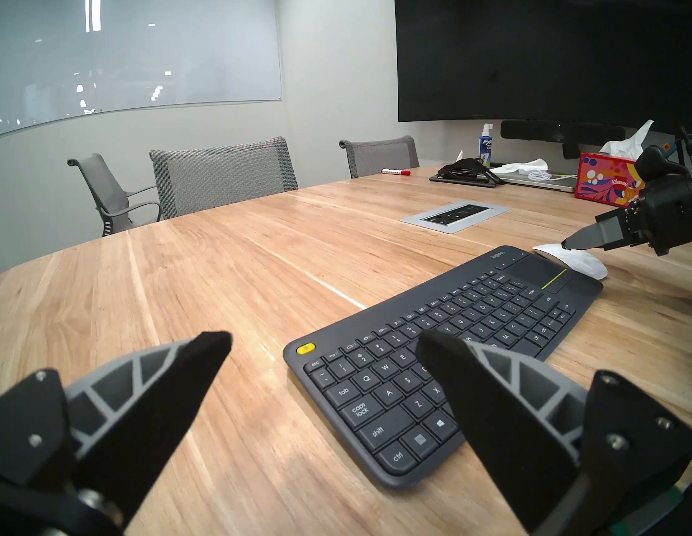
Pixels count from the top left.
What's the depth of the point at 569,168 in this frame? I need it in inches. I'd estimate 44.8 inches.
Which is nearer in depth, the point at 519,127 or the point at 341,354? I'd say the point at 341,354.
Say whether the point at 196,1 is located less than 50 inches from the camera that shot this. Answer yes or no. no
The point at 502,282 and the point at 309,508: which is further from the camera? It would be the point at 502,282.
